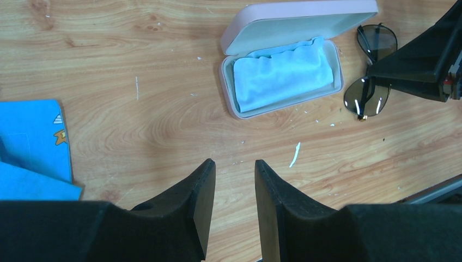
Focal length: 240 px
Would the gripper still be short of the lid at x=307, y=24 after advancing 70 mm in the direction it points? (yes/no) Yes.
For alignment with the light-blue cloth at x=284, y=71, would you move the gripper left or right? Right.
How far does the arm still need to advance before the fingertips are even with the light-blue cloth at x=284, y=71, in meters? 0.153 m.
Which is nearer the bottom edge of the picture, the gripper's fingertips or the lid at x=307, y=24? The gripper's fingertips.
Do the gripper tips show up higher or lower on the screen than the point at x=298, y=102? Lower.
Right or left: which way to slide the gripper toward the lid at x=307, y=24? Right.
